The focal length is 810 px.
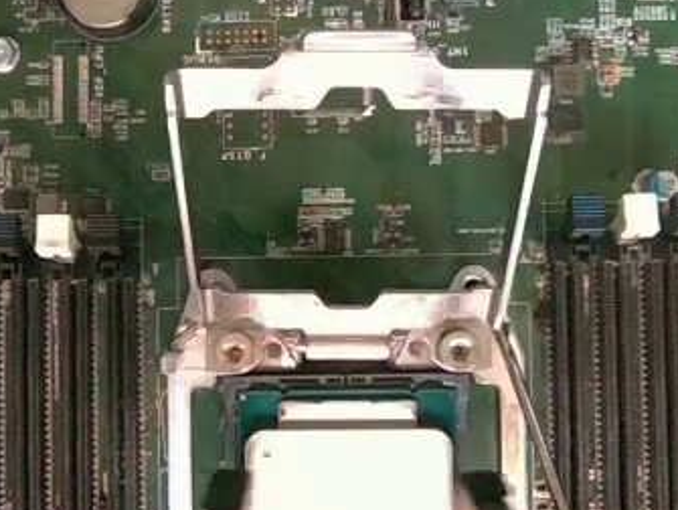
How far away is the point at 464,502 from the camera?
0.146 m

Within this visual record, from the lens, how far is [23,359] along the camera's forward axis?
170mm

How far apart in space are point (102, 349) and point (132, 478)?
0.028 m

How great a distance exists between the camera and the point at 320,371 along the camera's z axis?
0.170 m

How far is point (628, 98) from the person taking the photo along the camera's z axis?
0.174m

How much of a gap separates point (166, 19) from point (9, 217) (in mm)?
54

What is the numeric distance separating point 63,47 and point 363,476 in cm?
11.1

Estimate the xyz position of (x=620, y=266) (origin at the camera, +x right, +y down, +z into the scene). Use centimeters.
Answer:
(5.8, 0.2, 17.0)

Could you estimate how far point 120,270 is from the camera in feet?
0.562

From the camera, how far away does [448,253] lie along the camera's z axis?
0.571ft

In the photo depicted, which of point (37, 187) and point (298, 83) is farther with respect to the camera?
point (37, 187)

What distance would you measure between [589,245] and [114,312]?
100 millimetres

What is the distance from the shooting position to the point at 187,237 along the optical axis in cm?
16.8

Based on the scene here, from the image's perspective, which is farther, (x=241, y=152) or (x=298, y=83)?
(x=241, y=152)

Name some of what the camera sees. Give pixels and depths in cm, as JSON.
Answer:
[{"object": "cpu cover", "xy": [355, 73], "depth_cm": 12.5}]

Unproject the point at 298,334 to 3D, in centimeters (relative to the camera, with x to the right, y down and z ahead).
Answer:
(-0.8, 1.6, 16.6)

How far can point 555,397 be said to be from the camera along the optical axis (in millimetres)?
174
